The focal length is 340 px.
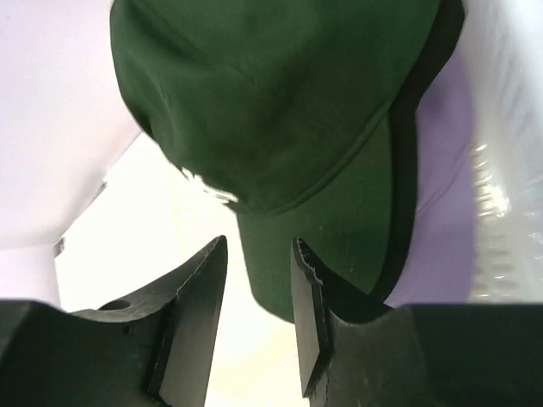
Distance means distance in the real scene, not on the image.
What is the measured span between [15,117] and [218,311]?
1.466ft

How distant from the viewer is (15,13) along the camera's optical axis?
0.970ft

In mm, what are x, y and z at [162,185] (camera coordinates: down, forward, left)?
(-26, 487, 158)

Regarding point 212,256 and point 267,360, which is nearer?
point 212,256

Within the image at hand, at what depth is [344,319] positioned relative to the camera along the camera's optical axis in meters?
0.062

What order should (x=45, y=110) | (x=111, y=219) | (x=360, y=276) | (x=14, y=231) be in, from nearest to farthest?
(x=360, y=276) < (x=45, y=110) < (x=111, y=219) < (x=14, y=231)

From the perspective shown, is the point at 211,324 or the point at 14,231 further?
the point at 14,231

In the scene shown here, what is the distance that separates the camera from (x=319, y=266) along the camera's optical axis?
10.8 centimetres

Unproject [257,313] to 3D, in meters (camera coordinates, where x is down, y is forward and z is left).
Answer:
(0.116, 0.353, 0.015)

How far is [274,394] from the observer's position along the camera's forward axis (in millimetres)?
342

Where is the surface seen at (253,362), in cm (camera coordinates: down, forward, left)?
(17.3, 36.1, 2.0)

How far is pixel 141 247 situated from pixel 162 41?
45.9 cm

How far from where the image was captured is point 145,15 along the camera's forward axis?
0.138m

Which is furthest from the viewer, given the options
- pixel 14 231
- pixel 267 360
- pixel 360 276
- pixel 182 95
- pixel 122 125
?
pixel 14 231

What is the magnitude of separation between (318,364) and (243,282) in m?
0.304

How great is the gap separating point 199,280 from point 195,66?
0.086 meters

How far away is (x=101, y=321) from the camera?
0.043 metres

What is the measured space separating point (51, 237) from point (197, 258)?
101.0 cm

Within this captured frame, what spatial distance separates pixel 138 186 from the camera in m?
0.543

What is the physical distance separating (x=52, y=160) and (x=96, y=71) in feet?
0.797

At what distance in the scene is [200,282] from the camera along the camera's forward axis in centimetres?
9.6

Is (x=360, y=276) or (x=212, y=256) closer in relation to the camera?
(x=212, y=256)

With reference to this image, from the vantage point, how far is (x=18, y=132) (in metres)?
0.457
